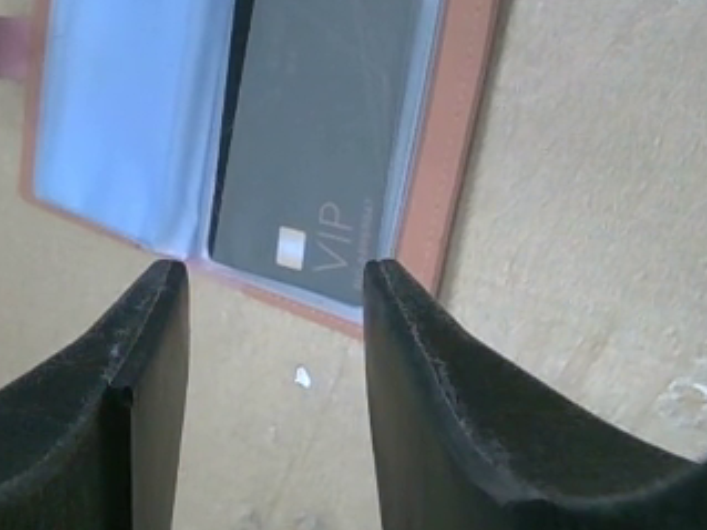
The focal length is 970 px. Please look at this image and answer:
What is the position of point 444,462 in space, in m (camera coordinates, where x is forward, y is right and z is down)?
(0.076, 0.007, 0.015)

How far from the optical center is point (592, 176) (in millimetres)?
233

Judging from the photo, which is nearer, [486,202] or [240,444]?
[486,202]

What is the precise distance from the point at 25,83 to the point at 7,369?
106 mm

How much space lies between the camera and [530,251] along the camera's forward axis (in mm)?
244

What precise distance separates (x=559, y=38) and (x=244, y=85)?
0.088m

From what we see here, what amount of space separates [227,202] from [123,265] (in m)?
0.057

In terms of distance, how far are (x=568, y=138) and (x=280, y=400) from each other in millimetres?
117

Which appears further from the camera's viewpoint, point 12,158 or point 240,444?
point 12,158

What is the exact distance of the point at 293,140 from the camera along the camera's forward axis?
0.262 m

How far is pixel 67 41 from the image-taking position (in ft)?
0.977

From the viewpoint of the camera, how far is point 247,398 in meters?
0.296

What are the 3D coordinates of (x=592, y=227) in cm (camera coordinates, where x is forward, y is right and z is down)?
(23.5, 5.7, -0.9)

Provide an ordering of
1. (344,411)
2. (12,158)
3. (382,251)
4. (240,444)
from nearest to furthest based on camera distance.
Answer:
(382,251) < (344,411) < (240,444) < (12,158)

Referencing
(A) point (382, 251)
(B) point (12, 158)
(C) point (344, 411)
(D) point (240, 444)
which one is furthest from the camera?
(B) point (12, 158)

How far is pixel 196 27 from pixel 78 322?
116mm

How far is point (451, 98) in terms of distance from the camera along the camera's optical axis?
0.242m

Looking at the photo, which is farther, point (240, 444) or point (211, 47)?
point (240, 444)

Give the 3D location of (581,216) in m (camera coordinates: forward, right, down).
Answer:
(0.236, 0.054, -0.012)

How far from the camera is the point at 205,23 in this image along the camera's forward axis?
269 mm

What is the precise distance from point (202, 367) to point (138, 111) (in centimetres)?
8.2

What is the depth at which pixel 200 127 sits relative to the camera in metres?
0.277

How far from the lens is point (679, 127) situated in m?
0.222
